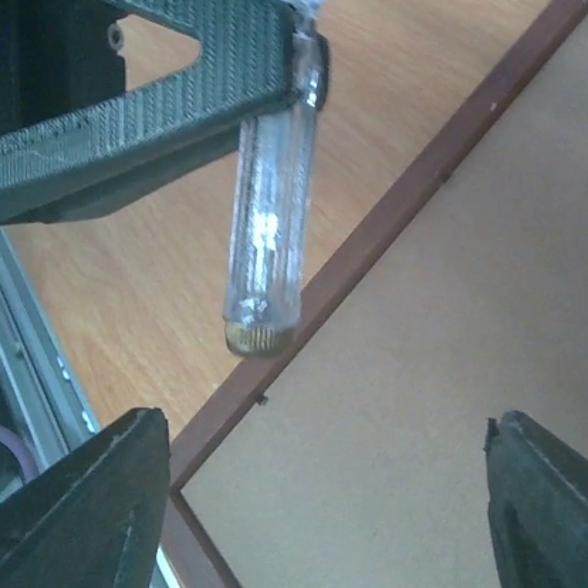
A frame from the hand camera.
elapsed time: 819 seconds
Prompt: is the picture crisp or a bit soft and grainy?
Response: a bit soft and grainy

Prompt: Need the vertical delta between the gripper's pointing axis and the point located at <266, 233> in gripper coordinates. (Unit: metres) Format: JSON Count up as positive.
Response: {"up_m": 0.030}

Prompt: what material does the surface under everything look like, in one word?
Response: wood

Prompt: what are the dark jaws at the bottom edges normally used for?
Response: gripping and picking things up

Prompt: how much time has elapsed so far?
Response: 819 seconds have elapsed so far.

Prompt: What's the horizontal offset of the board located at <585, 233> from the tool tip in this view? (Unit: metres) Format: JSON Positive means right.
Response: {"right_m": 0.106}

